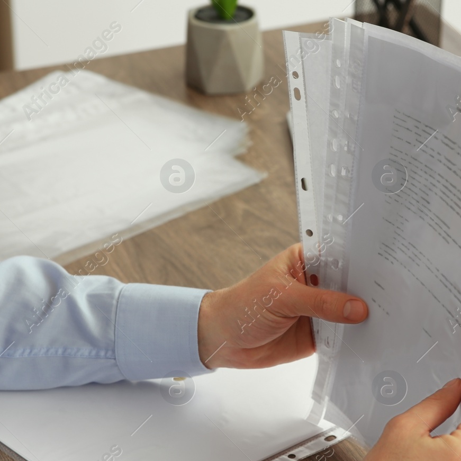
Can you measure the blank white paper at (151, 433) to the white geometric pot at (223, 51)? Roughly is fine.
It's about 53 cm.
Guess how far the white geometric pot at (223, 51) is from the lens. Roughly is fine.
It's roughly 117 cm from the lens.
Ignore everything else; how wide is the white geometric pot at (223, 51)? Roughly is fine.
Around 8 cm across.
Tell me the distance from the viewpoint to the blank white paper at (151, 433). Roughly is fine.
Roughly 79 cm from the viewpoint.
